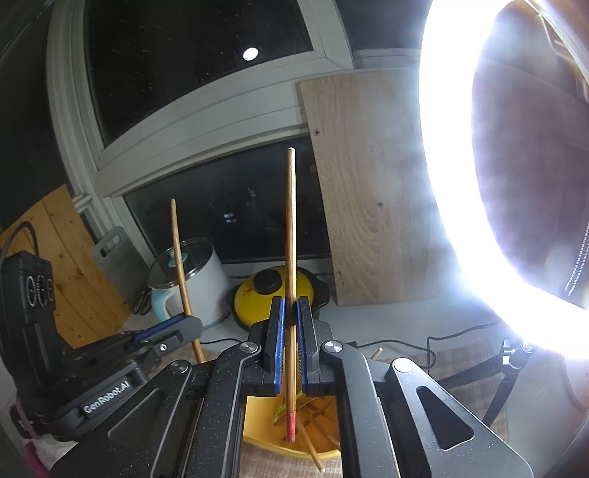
[request] Out of the point at (182,125) and the holder near (258,416), which one is the farther away?
[reply] In terms of distance to the camera, between the point at (182,125) and the holder near (258,416) the larger belongs to the point at (182,125).
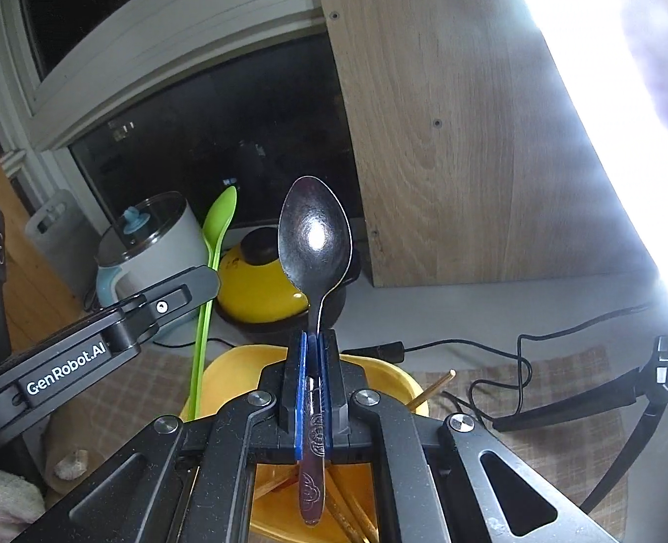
[request] Out of the green spoon near (215,248) and the metal spoon near (314,234), which one is the farther away?
[reply] In terms of distance to the camera, between the green spoon near (215,248) and the metal spoon near (314,234) the larger belongs to the green spoon.
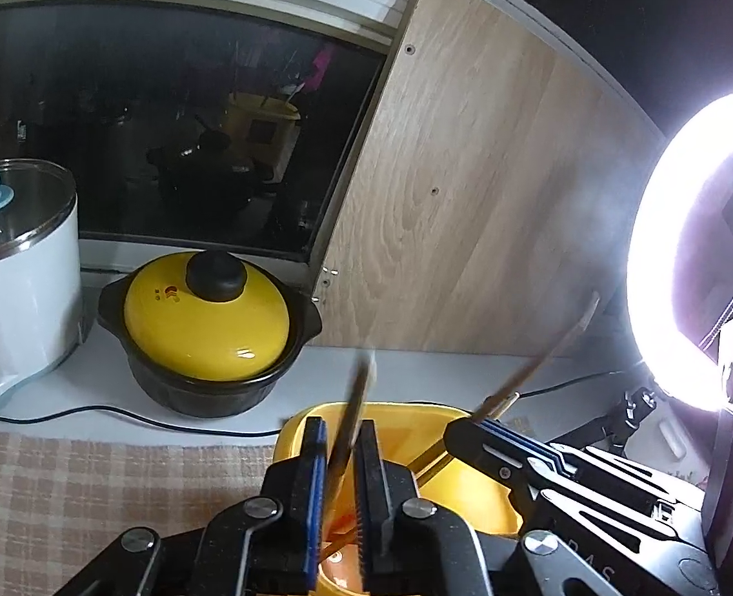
[request] Out of the point at (48,315) and the point at (348,352), which one is the farther away?
[reply] In terms of distance to the camera, between the point at (48,315) and the point at (348,352) the larger belongs to the point at (348,352).
